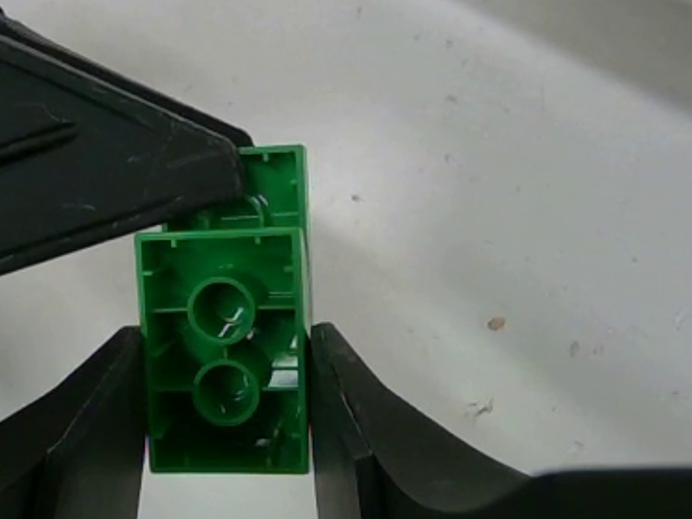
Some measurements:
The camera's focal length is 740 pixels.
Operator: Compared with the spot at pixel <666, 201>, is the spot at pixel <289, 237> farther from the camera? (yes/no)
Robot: No.
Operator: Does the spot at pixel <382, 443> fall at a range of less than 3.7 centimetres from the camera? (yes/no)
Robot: No.
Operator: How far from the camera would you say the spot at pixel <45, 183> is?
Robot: The spot at pixel <45, 183> sits about 14.4 centimetres away.
